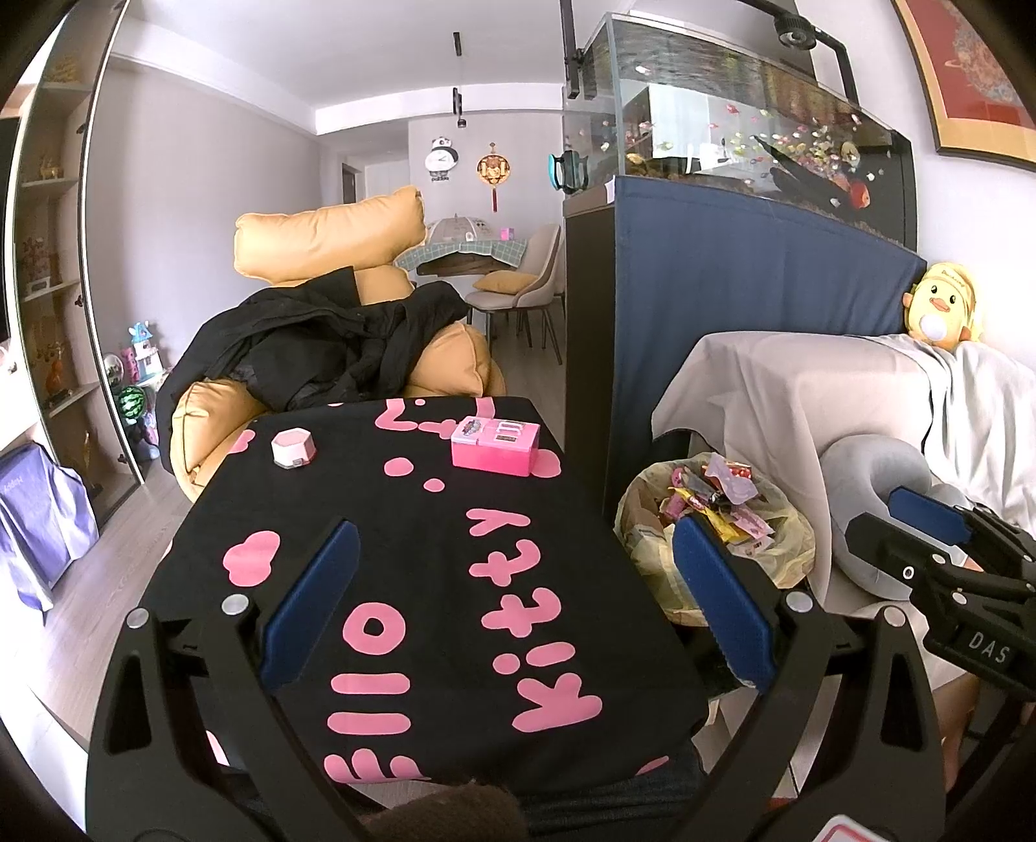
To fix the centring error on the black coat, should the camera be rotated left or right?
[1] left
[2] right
1
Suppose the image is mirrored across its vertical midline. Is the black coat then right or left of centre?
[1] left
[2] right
2
